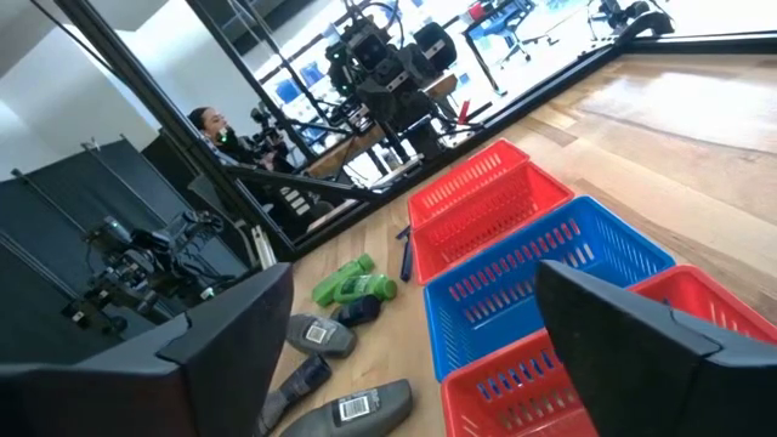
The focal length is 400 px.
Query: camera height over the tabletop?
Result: ~236 millimeters.
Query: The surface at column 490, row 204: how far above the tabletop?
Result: ~37 millimeters.
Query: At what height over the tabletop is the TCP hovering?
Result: ~179 millimeters.
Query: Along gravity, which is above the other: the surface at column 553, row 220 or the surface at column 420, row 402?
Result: The surface at column 553, row 220.
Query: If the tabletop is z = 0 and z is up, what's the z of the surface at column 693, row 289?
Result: ~54 millimeters.
